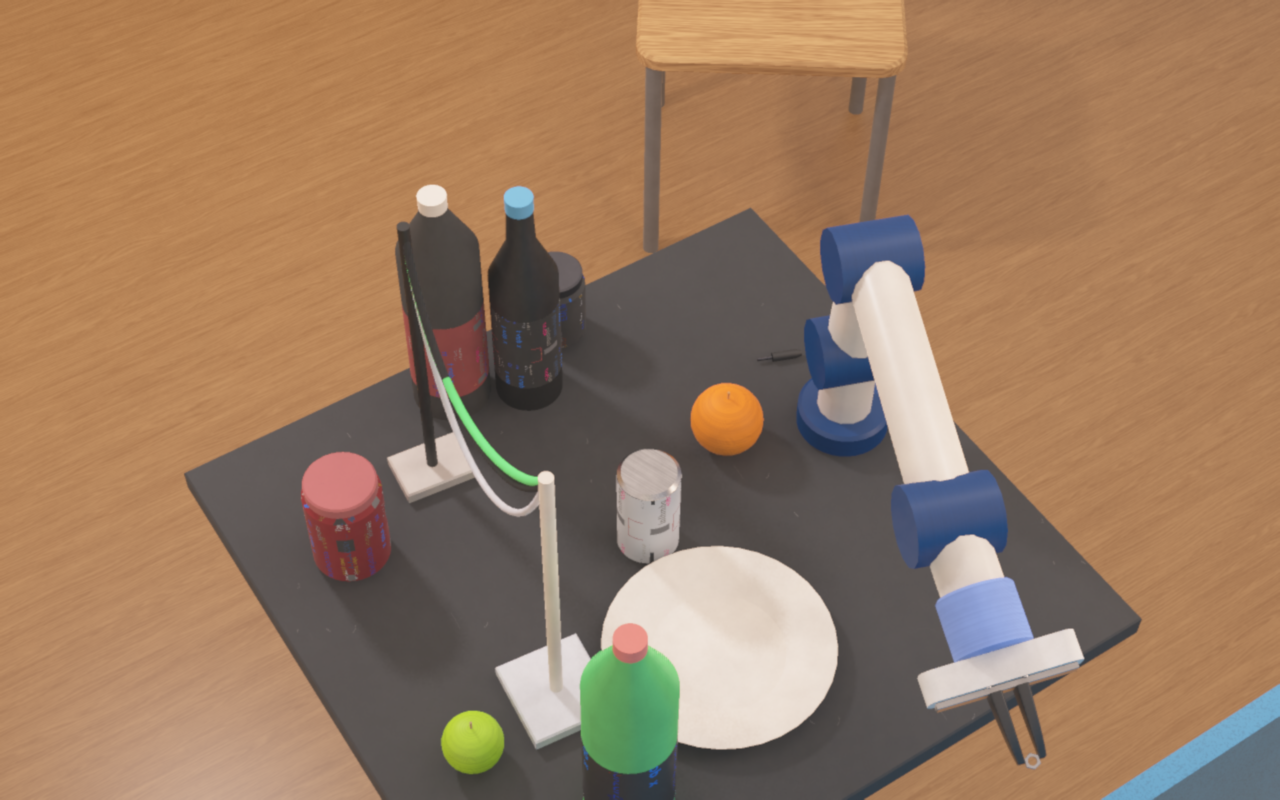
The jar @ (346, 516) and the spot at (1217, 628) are 1.60 metres apart.
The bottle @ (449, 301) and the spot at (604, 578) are 0.33 metres apart.
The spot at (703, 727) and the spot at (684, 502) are 0.28 metres apart.
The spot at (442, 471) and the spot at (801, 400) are 0.40 metres apart.
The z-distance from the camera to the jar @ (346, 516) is 1.95 metres.
